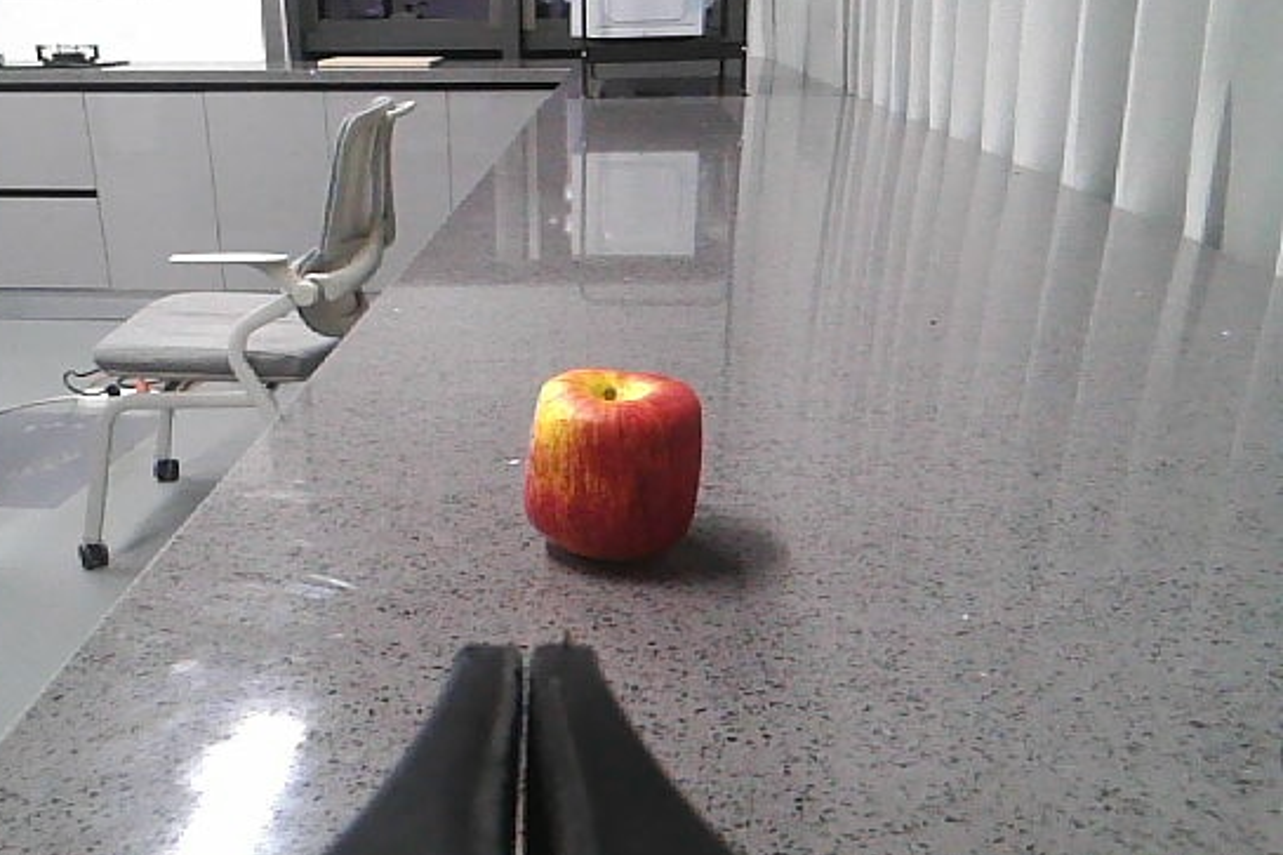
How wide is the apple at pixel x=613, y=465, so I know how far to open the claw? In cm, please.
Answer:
Looks like 6.6 cm.
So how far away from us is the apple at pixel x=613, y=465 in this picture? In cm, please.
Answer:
42.1 cm or so.
